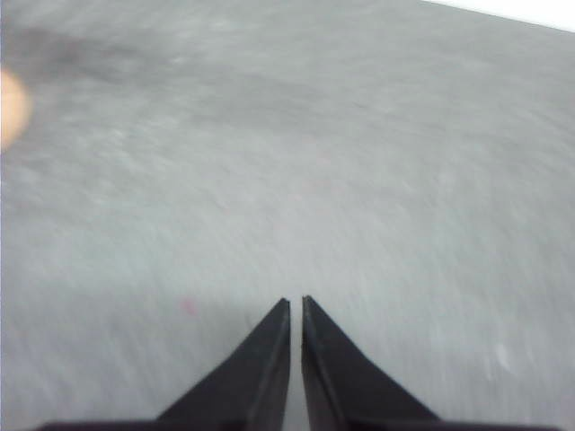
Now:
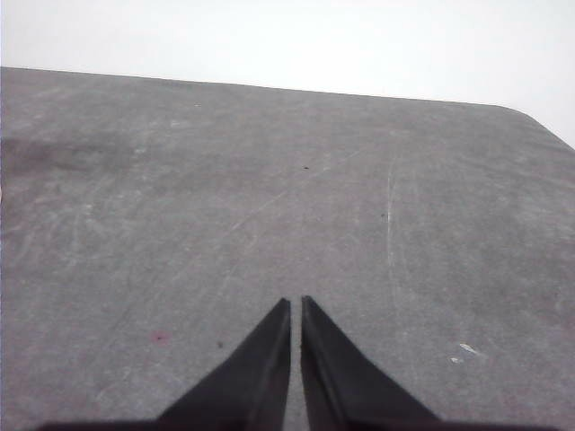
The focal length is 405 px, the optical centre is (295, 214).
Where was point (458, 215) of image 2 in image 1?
[524, 193]
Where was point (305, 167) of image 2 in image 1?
[361, 105]
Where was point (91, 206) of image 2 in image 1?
[122, 135]
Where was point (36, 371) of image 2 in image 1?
[67, 335]
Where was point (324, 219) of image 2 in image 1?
[373, 181]
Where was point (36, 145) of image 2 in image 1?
[64, 40]
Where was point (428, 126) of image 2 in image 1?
[509, 59]
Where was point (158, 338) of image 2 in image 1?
[189, 312]
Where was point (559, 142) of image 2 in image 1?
out of view
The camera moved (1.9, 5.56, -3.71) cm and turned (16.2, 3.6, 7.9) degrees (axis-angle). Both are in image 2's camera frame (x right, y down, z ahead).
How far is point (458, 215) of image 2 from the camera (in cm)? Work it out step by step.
Same point in image 1: (524, 193)
Lens distortion: small
With the camera's turn undone = (524, 193) rotated by (-16.2, -3.6, -7.9) degrees = (497, 278)
Shift in y = 278 - 215 = 63 px
Pixels from centre = 278 - 214 = 64 px
Depth = (focal length * move down - pixels from centre * move ahead) / shift = (405 * 5.56 - 64 * (-3.71)) / 63 = (2251.8 - (-237.44)) / 63 = 2489.24 / 63 = 39.5 cm
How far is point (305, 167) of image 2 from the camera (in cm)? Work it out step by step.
Same point in image 1: (361, 105)
Lens distortion: small
With the camera's turn undone = (361, 105) rotated by (-16.2, -3.6, -7.9) degrees = (326, 216)
Shift in y = 216 - 167 = 49 px
Pixels from centre = 216 - 214 = 2 px
Depth = (focal length * move down - pixels from centre * move ahead) / shift = (405 * 5.56 - 2 * (-3.71)) / 49 = (2251.8 - (-7.42)) / 49 = 2259.22 / 49 = 46.1 cm
